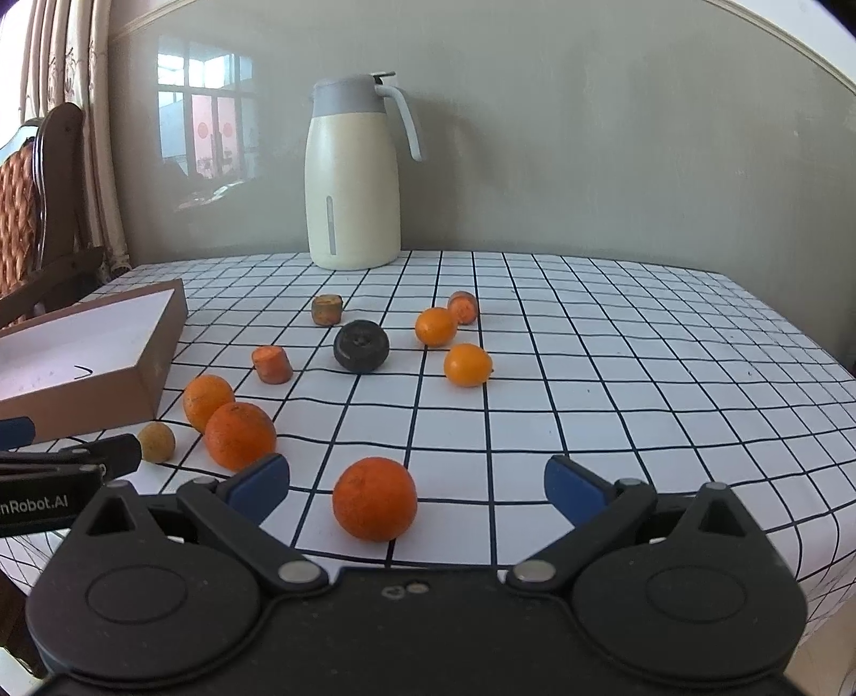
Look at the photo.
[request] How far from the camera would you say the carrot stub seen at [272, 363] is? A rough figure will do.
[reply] 28 cm
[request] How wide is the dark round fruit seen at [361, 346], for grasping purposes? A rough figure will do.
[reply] 4 cm
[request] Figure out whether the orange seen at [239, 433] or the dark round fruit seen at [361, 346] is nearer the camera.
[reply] the orange
